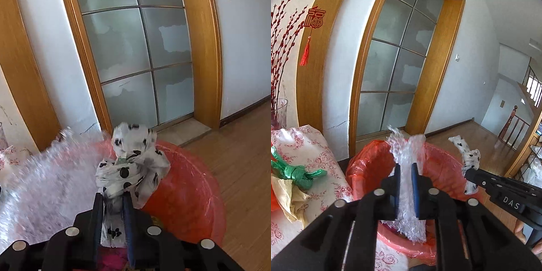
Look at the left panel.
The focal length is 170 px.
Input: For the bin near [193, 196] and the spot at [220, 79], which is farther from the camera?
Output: The spot at [220, 79]
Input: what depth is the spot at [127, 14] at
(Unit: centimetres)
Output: 99.7 centimetres
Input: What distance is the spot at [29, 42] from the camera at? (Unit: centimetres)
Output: 58.6 centimetres
